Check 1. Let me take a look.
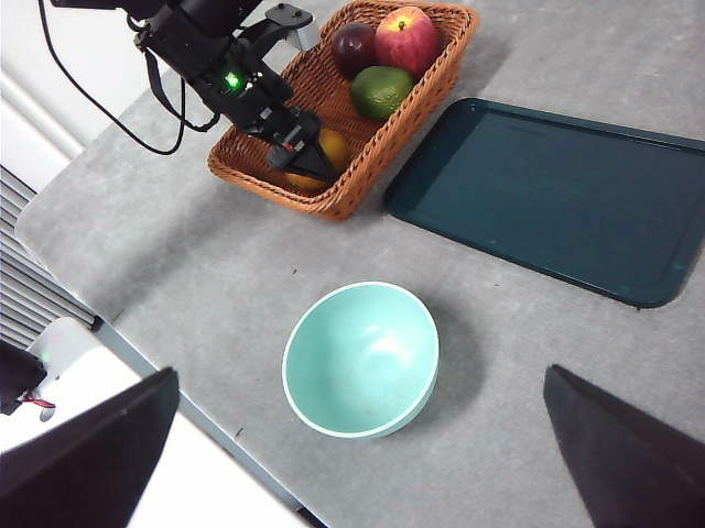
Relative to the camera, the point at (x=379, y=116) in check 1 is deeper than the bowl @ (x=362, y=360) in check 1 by 0.117 metres.
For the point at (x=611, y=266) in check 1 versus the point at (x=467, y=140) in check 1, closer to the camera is the point at (x=611, y=266) in check 1.
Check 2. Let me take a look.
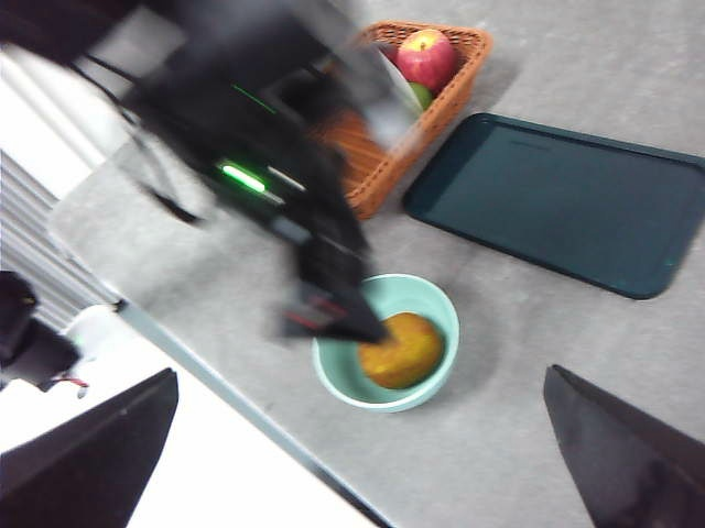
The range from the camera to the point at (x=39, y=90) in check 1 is 1.251 metres.
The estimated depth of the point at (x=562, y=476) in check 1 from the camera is 0.325 metres.
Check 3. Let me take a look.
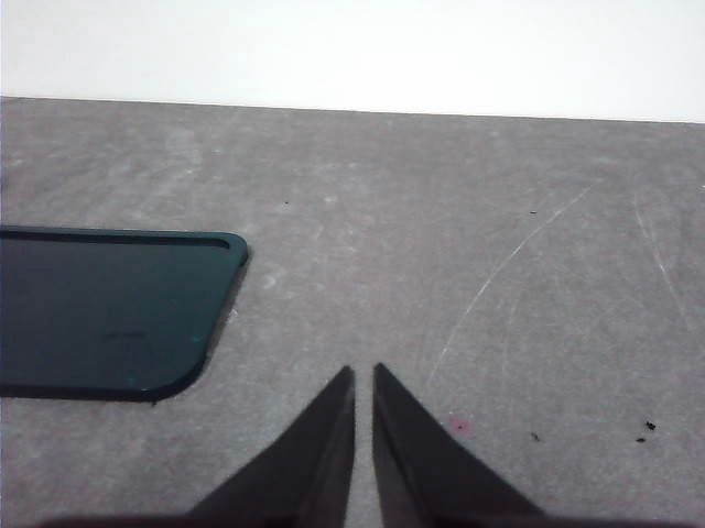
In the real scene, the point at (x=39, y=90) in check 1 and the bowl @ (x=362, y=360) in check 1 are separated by 1.278 metres, point to point.
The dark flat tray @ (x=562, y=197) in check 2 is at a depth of 0.487 metres.
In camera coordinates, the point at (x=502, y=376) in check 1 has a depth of 0.373 metres.
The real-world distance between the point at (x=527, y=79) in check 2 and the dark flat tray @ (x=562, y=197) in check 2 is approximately 0.196 metres.
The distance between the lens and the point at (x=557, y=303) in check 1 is 0.388 metres.
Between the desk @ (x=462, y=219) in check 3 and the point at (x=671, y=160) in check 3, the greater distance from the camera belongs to the point at (x=671, y=160) in check 3.
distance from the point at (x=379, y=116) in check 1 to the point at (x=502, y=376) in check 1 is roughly 0.298 metres
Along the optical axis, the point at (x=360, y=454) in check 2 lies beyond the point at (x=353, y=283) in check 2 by 0.118 metres.
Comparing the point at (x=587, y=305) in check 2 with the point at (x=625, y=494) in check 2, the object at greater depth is the point at (x=587, y=305) in check 2.
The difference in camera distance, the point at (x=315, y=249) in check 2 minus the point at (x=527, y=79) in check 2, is -0.325 metres.
